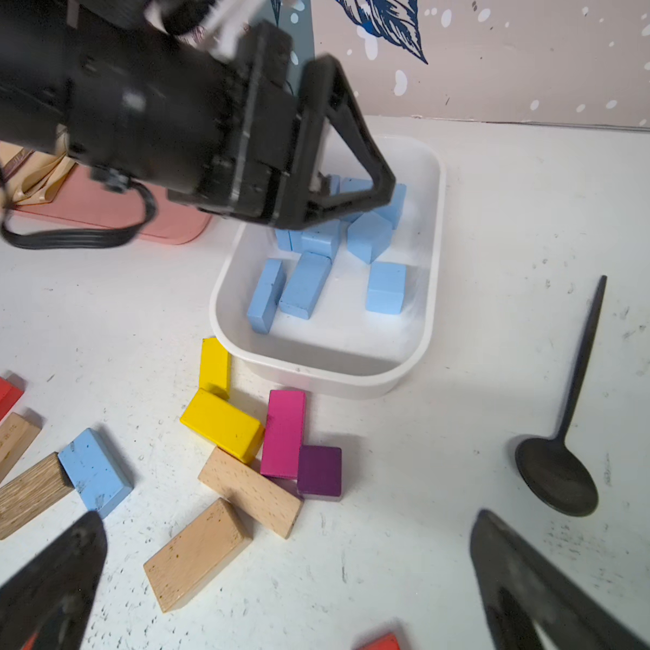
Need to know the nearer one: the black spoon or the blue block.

The black spoon is closer to the camera.

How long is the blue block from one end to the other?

Around 0.063 m, longest side.

